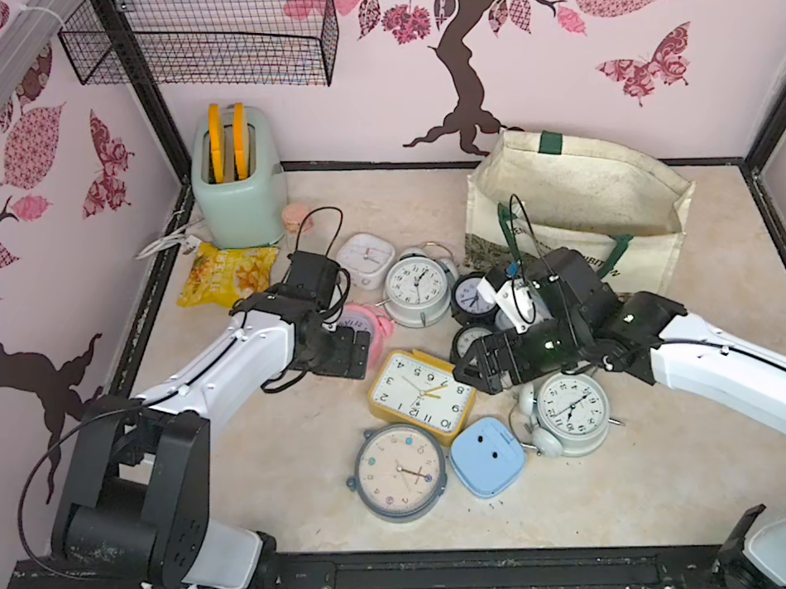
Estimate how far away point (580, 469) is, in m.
0.86
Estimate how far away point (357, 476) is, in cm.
81.8
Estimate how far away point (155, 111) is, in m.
1.11
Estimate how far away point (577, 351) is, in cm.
62.6
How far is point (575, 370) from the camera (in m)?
0.69
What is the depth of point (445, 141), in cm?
123.6
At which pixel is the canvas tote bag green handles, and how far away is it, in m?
(536, 195), 1.040 m
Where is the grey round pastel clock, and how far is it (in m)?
(400, 472), 0.818 m
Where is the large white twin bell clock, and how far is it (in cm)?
(568, 411), 86.3 cm
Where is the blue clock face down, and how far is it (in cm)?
(487, 457), 82.9 cm
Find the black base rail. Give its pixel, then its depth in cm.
(635, 581), 76.6 cm
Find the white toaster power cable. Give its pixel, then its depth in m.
(170, 238), 1.077 m
